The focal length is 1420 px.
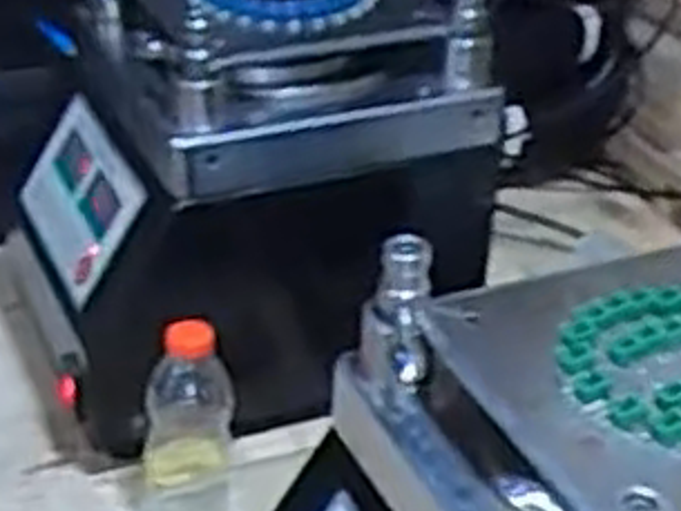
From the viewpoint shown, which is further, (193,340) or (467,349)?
(193,340)

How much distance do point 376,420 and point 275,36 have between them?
1.082ft

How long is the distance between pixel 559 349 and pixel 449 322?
52mm

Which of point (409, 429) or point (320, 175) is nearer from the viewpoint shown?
point (409, 429)

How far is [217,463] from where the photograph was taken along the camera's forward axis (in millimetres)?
902

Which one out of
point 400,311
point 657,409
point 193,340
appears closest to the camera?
point 657,409

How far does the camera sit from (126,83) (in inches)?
35.95

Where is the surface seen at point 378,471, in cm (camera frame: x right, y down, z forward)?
(1.7, 9.5, 62.0)

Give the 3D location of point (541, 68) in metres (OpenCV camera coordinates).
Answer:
(0.180, -0.167, 1.284)

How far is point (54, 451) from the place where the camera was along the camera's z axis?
0.948 meters

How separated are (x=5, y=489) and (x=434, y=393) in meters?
0.412

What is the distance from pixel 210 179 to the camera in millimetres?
828

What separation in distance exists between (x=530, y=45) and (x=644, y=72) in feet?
0.550

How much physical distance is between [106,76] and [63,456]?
0.254 metres

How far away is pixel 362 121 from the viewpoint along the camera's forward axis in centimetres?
87.3

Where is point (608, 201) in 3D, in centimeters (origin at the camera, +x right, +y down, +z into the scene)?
(23.6, -4.7, 125.7)

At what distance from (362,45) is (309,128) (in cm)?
6.2

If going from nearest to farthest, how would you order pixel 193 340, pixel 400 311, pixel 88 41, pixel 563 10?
pixel 400 311
pixel 193 340
pixel 88 41
pixel 563 10

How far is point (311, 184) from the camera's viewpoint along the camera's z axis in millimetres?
877

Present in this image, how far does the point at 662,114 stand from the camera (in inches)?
55.03

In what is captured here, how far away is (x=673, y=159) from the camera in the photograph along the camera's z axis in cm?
140.8

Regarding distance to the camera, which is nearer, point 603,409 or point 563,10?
point 603,409

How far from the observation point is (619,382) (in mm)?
566
